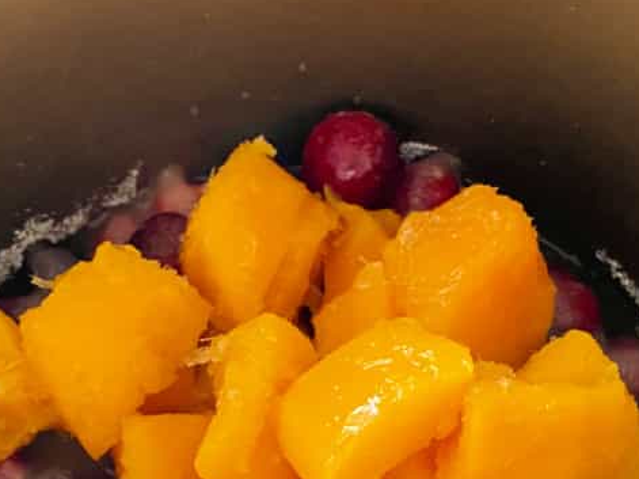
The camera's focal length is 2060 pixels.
Is the spot at pixel 11,383 out past 20 in from the camera? Yes or no? no
At what distance from the camera does the spot at pixel 391,38 appear, in inches? ~14.1 in
For this image, determine the depth of the spot at pixel 638,136. (in inches) ~13.7 in
Tell me how far into the scene the mango chunk located at 110,339 sits, measured from the camera. (in inches) ~13.2 in
The mango chunk located at 110,339 to the spot at pixel 622,128, how far, in inches? ~3.7 in
So how far away from us is the spot at pixel 622,128 in this picture, in inches? ~13.8 in
